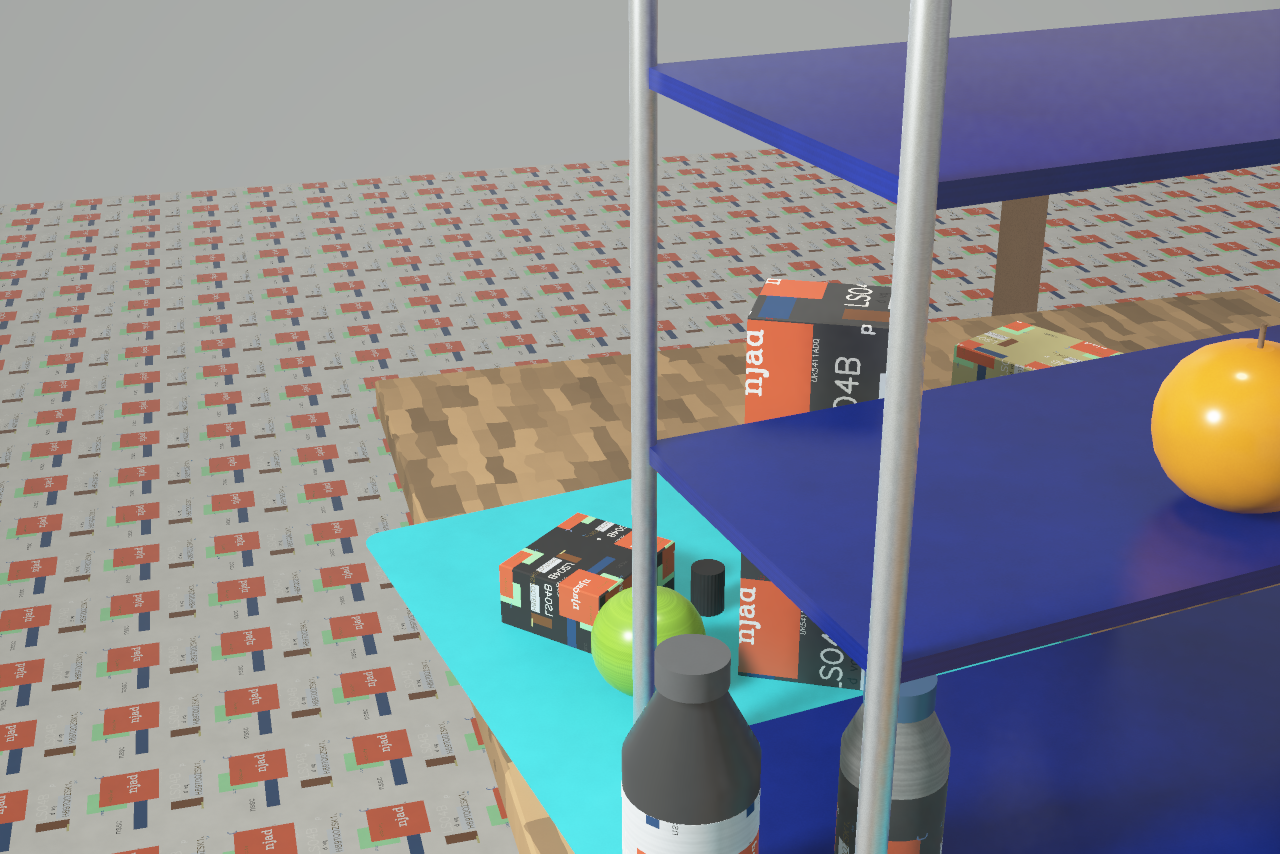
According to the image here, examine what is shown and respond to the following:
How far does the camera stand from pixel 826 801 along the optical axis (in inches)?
29.58

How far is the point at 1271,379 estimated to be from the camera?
2.018ft

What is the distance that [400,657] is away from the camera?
2494mm

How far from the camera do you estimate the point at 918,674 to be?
1.813 feet

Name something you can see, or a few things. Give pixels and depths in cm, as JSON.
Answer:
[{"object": "cap", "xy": [708, 587], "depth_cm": 91.8}]

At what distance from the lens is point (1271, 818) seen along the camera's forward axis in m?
0.738

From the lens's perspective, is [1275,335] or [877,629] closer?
[877,629]

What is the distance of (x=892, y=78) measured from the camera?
0.621 meters

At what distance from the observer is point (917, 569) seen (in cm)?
60.8

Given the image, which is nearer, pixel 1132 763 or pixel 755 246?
pixel 1132 763

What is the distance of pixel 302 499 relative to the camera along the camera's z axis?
301.0 centimetres

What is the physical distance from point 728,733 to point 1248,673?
1.259 feet

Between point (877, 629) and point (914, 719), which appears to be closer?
point (877, 629)

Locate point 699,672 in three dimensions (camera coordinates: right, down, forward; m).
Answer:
(0.023, 0.094, 0.599)

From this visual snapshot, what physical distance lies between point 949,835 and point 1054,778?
73 mm

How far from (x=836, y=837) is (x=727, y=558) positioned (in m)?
0.326

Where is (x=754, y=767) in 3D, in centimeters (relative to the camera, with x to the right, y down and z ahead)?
(4.5, 13.5, 61.7)

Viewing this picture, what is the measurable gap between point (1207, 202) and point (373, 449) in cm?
296.0
